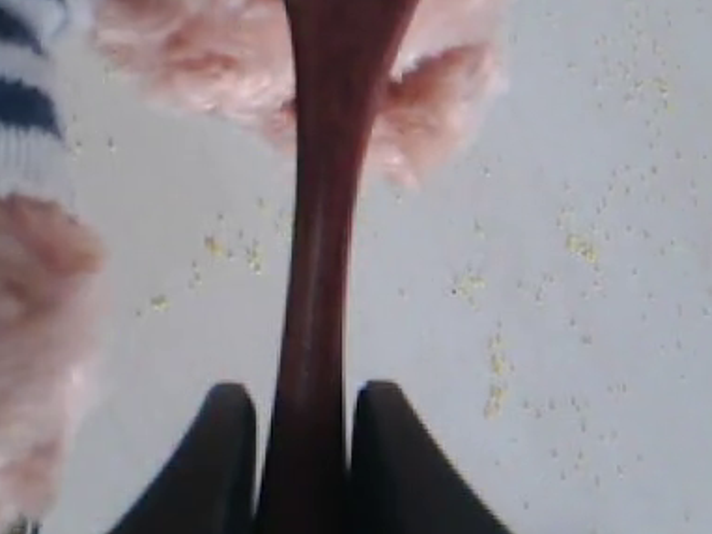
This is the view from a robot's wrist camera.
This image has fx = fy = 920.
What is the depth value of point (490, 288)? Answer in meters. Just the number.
0.334
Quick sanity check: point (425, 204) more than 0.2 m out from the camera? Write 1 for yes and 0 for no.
1
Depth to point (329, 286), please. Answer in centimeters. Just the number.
10.4
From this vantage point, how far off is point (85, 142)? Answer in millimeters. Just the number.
283
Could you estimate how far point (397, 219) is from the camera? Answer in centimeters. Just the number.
32.3
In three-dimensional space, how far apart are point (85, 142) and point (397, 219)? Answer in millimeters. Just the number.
109
